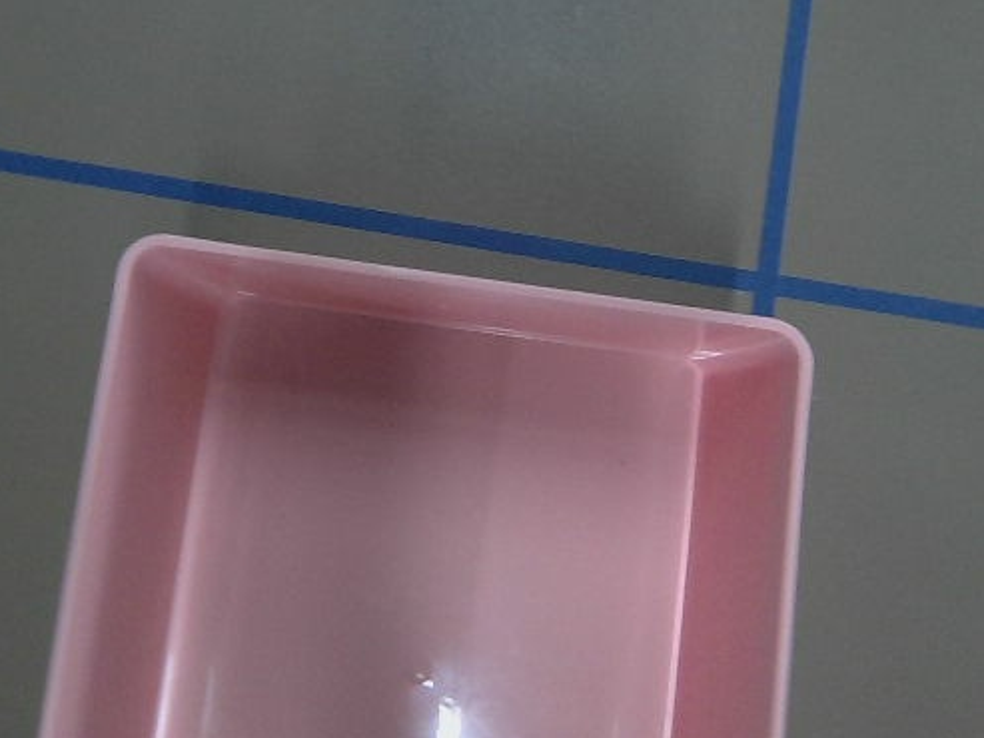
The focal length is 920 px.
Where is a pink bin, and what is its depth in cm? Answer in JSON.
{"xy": [410, 513], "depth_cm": 41.5}
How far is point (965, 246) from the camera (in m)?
0.434
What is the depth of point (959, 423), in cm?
42.4
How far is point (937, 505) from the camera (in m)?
0.420
